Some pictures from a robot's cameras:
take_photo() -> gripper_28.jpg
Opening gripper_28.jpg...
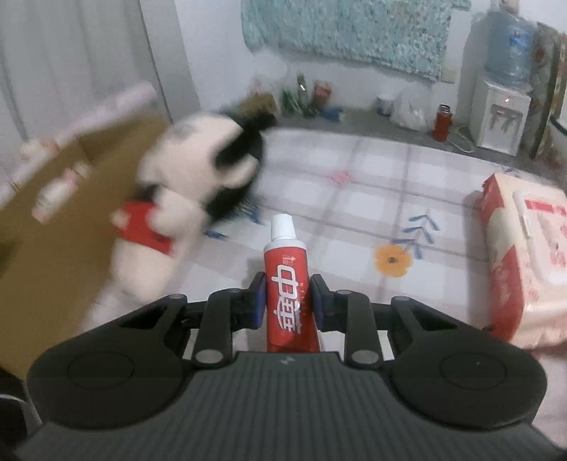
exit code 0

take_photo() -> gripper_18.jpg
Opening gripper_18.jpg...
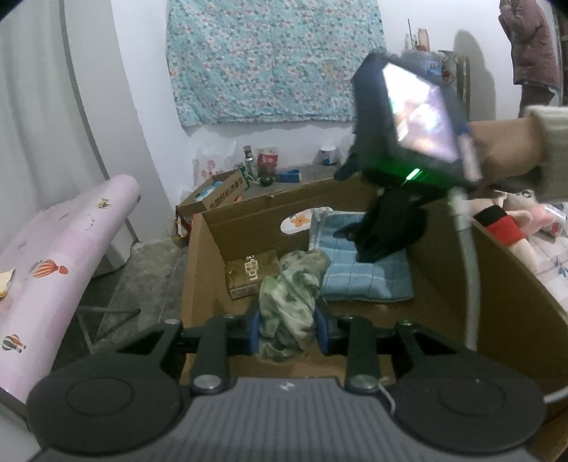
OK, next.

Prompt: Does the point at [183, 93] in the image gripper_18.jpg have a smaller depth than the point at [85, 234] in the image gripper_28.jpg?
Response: No

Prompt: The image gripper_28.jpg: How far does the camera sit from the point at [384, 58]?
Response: Approximately 125.7 centimeters

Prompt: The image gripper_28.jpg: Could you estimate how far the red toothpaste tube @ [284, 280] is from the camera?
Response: Approximately 12.1 centimeters

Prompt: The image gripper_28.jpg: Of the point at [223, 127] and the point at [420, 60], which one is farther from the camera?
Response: The point at [420, 60]

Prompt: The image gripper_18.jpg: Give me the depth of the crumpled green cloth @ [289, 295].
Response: Approximately 12.7 centimeters

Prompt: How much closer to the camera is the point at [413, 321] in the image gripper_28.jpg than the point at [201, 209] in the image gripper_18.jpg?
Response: 110.1 centimeters

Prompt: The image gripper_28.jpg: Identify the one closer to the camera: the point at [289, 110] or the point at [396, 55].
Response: The point at [396, 55]

